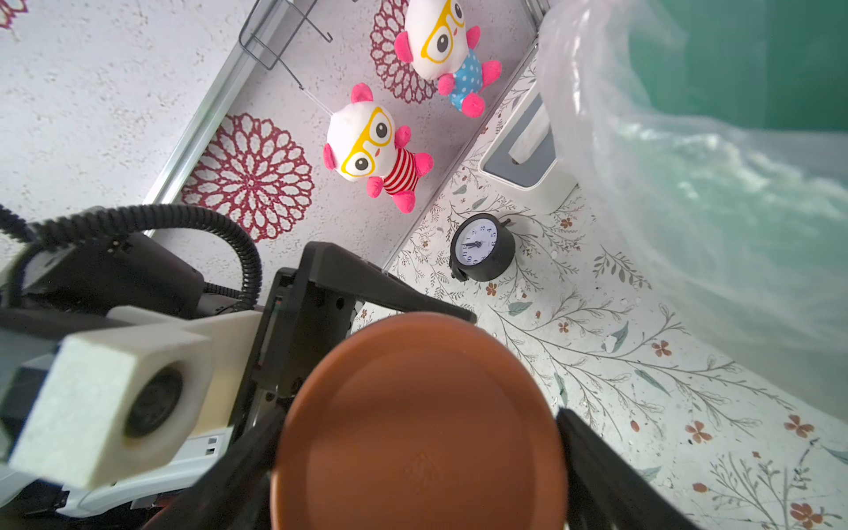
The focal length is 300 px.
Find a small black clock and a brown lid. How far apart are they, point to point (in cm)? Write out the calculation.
Small black clock: pixel (482, 247), depth ≈ 41.7 cm
Brown lid: pixel (418, 426), depth ≈ 7.5 cm
Gap across the image ≈ 10.3 cm
Depth gap = 41.7 − 7.5 = 34.2 cm
Straight-line distance = √(gap across the image² + depth gap²) = √(10.3² + 34.2²) = 35.7 cm
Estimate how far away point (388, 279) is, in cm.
15.1
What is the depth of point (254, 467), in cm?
6.6
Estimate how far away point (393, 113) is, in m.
0.58
